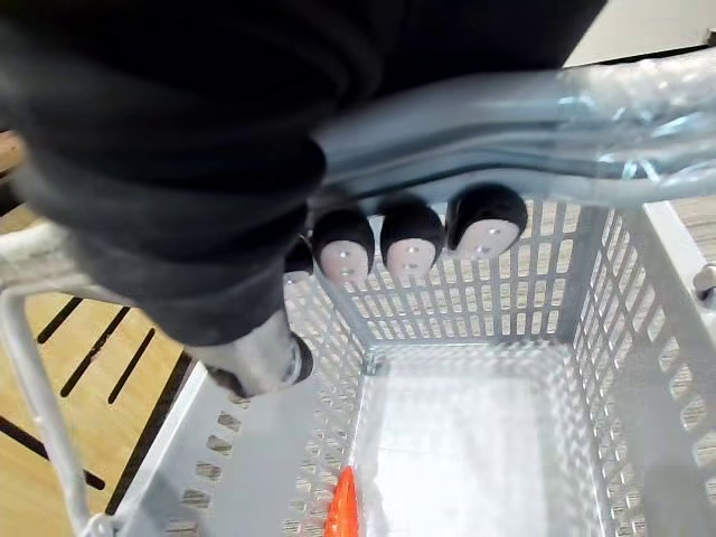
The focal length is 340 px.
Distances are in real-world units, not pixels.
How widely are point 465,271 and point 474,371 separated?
0.128m

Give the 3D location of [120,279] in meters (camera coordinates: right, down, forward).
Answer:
(-0.041, 0.000, 0.060)

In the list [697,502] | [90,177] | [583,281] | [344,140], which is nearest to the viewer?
[90,177]

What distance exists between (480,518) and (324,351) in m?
0.186

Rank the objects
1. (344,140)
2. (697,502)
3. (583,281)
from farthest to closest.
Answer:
(583,281) → (697,502) → (344,140)

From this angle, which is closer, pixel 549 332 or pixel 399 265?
pixel 399 265

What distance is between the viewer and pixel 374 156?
77 mm

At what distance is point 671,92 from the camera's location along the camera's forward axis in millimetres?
62

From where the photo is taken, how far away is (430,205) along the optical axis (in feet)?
0.299

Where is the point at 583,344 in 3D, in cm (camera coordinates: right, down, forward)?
(19.3, 5.2, 27.8)

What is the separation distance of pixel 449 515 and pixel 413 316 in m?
0.172

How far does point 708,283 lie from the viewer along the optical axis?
0.398 feet

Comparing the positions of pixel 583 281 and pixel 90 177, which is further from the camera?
pixel 583 281

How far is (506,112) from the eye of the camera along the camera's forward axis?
0.068 meters

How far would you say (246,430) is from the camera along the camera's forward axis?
0.214 m

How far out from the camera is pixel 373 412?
1.141 feet

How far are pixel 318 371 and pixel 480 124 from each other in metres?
0.259

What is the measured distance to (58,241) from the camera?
0.071m

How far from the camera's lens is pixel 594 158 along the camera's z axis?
73 millimetres

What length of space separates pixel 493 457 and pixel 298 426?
172 millimetres

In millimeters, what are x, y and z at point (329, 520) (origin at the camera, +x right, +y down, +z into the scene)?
(-18, 212, 297)

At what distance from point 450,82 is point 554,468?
0.310 m

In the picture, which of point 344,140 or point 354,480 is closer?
point 344,140
